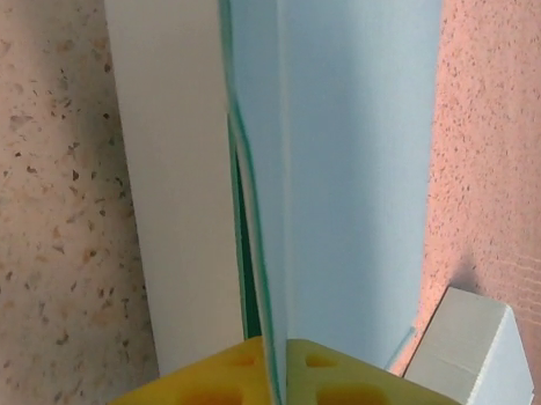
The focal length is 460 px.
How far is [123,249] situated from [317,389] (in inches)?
3.33

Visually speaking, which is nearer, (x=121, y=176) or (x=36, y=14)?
(x=36, y=14)

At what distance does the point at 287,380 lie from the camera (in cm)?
7.2

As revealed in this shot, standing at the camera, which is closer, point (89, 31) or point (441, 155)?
point (89, 31)

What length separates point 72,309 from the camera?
128 mm

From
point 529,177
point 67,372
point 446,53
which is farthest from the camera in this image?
point 529,177

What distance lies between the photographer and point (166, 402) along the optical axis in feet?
0.217

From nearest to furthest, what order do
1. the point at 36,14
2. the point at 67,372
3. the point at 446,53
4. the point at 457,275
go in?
1. the point at 36,14
2. the point at 67,372
3. the point at 446,53
4. the point at 457,275

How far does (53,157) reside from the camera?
0.117 meters

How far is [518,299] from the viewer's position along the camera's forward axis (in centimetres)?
44.5

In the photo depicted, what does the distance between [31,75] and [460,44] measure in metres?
0.235

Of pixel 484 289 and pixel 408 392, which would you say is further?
pixel 484 289

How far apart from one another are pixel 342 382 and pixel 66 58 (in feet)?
0.328

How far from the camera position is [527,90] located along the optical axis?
35.5 centimetres

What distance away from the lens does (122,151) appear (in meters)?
0.130

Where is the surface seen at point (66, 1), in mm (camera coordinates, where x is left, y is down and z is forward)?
(51, -50, 112)

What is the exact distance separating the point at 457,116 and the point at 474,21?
0.058m

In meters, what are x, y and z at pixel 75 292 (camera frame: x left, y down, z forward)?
(0.055, 0.025, 0.128)

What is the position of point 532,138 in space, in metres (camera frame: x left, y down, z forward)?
(-0.225, -0.055, 0.384)

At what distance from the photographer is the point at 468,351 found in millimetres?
277

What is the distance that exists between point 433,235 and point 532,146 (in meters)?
0.177

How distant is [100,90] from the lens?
12.2 centimetres
